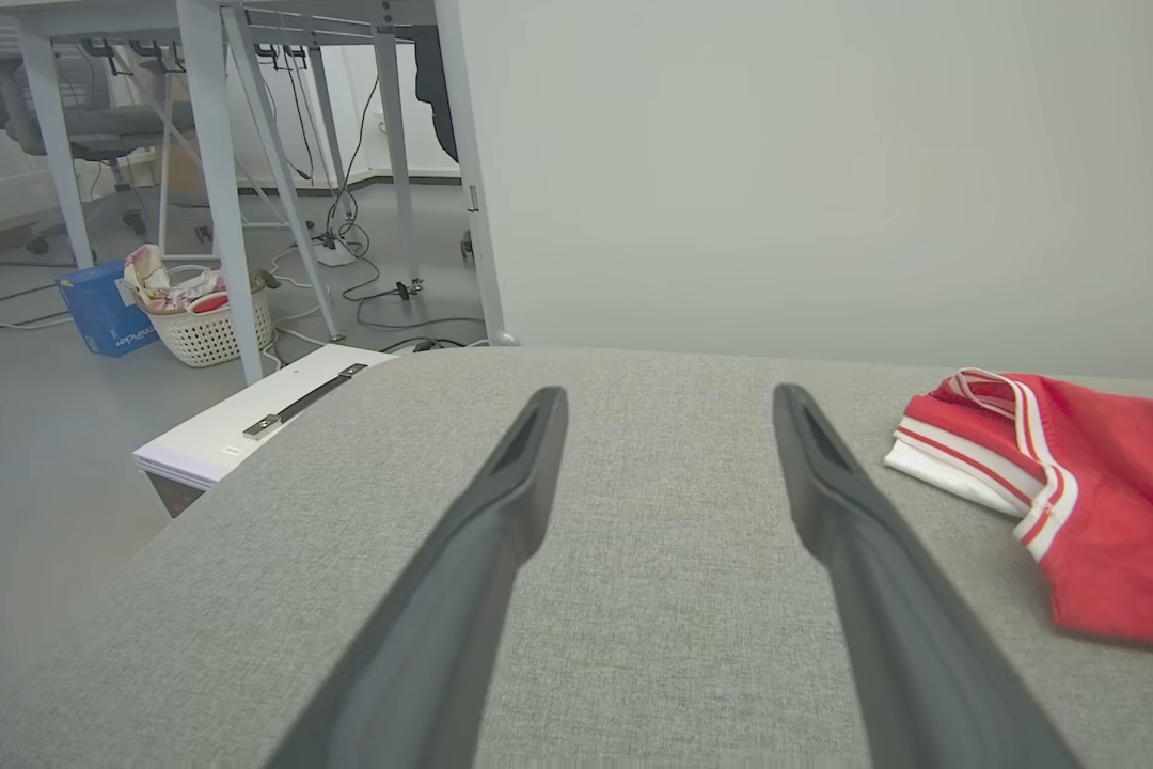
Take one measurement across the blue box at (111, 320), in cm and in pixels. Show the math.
True size ≈ 21.1 cm
Edge pixels: (88, 268), (125, 352)
Size in the image = sqrt((125 - 88)^2 + (352 - 268)^2) = 92 px
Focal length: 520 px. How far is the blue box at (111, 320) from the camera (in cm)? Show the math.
Distance = focal length * true size / size in the image = 520 * 21.1 / 92 = 119.3 cm
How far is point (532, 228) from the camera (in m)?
0.686
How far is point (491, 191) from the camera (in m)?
0.670
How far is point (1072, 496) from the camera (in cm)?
24.6
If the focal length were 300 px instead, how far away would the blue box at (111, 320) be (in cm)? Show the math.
Distance = focal length * true size / size in the image = 300 * 21.1 / 92 = 68.8 cm
